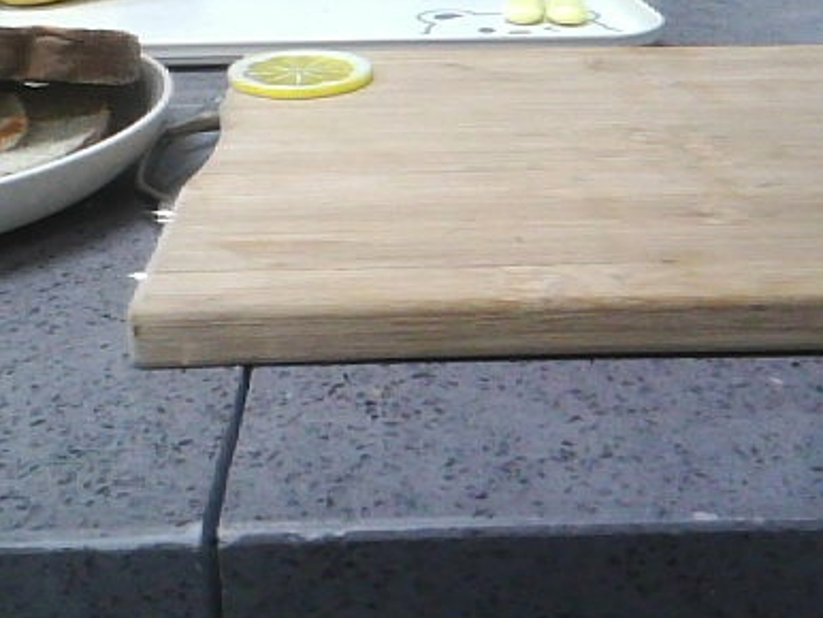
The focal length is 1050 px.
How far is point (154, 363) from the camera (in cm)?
25.5
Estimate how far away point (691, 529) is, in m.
0.209
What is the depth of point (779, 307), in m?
0.258
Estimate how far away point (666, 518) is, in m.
0.209
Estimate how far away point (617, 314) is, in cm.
25.5
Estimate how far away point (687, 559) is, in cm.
21.1
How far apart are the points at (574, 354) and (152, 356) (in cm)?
10.3
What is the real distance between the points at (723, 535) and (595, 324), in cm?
6.3
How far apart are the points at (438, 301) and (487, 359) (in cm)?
1.9
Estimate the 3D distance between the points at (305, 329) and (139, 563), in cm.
7.0
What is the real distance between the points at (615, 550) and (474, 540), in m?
0.028
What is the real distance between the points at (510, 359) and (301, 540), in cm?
7.6
